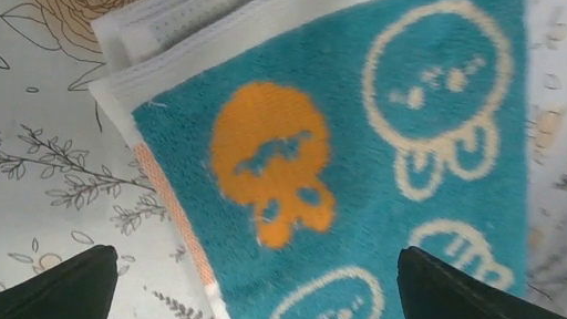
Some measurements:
remaining stroke from the jaw tips to the cloth at (306, 184):
0.028 meters.
the cloth at (306, 184) horizontal offset from tool tip:
Right 0.017 meters.
